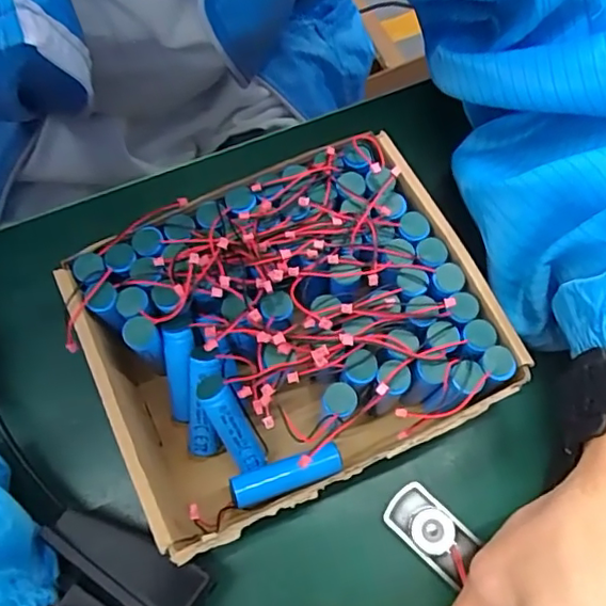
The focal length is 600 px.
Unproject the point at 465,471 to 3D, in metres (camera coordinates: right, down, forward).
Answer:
(0.077, 0.080, 0.283)

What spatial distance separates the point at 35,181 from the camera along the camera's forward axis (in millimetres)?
440

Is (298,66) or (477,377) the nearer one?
(477,377)

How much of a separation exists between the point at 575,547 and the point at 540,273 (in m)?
0.111

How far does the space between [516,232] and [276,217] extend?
106 mm

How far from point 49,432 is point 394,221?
19.6 centimetres

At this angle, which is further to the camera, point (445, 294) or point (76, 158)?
point (76, 158)

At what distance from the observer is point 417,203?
0.273 metres

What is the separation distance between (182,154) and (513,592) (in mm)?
367

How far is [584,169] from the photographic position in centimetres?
23.7

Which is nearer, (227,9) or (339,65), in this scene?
(227,9)

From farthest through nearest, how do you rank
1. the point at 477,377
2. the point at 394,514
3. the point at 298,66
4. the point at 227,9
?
1. the point at 298,66
2. the point at 227,9
3. the point at 394,514
4. the point at 477,377

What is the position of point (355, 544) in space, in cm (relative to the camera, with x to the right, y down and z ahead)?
(2.4, 11.2, 27.6)

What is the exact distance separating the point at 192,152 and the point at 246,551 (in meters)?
0.300

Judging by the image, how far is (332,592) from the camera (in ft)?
0.881

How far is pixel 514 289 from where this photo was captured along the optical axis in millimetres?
280

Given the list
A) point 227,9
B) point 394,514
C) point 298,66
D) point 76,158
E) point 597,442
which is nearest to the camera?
point 597,442

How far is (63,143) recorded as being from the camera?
0.426 metres

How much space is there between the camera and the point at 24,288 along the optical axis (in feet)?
1.066

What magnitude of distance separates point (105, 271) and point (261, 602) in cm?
16.2

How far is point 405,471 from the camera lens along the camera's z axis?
0.924ft

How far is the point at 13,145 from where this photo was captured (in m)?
0.425

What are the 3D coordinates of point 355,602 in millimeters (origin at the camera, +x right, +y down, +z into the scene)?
(24, 133, 267)
